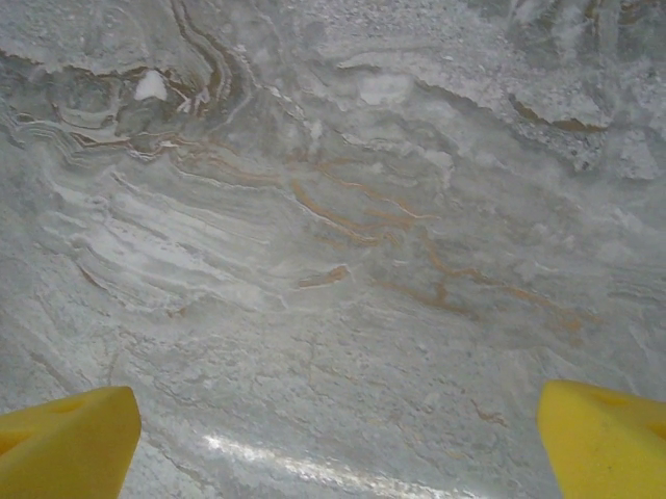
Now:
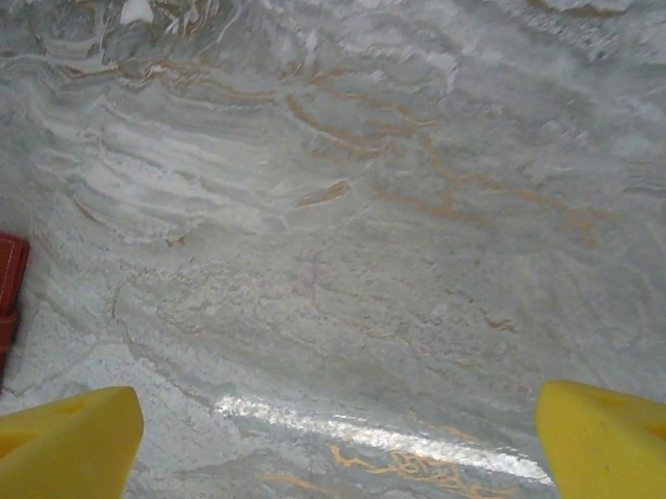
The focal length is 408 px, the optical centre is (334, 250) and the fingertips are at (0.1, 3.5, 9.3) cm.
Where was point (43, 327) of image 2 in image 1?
[37, 389]
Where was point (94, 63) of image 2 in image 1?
[106, 134]
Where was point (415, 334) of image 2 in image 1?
[408, 421]
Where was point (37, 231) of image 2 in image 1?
[39, 292]
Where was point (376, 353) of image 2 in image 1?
[369, 438]
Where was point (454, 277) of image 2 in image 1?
[447, 367]
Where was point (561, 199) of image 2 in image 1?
[550, 298]
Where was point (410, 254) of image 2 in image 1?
[405, 341]
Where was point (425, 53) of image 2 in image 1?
[423, 150]
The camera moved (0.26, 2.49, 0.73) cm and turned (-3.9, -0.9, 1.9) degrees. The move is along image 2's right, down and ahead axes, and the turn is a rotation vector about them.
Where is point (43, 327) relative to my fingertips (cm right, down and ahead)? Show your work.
In image 1: (37, 389)
Lens distortion: small
With the camera's turn undone = (37, 389) rotated by (3.9, 0.9, -1.9) degrees = (57, 367)
Disparity in y = 367 - 327 = 40 px
Pixels from centre = 367 - 250 = 117 px
Depth = (focal length * move down - pixels from centre * move ahead) / disparity = (408 * 2.49 - 117 * 0.73) / 40 = (1015.92 - 85.41) / 40 = 930.51 / 40 = 23.3 cm
Right of the camera: about -16.8 cm
Down from the camera: about 4.5 cm
Offset = (right, down, depth) - fingertips = (-16.8, 4.5, 23.3) - (0.1, 3.5, 9.3) = (-16.9, 1.0, 14.0) cm
Is that point where the fingertips would close? no
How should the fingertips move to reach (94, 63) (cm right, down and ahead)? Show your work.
In image 1: (106, 134)
Lens distortion: small
With the camera's turn undone = (106, 134) rotated by (3.9, 0.9, -1.9) degrees = (105, 112)
Disparity in y = 112 - 63 = 49 px
Pixels from centre = 112 - 250 = -138 px
Depth = (focal length * move down - pixels from centre * move ahead) / disparity = (408 * 2.49 - (-138) * 0.73) / 49 = (1015.92 - (-100.74)) / 49 = 1116.66 / 49 = 22.8 cm
Right of the camera: about -13.6 cm
Down from the camera: about -10.6 cm
Offset = (right, down, depth) - fingertips = (-13.6, -10.6, 22.8) - (0.1, 3.5, 9.3) = (-13.7, -14.1, 13.5) cm
Is that point where the fingertips would close? no
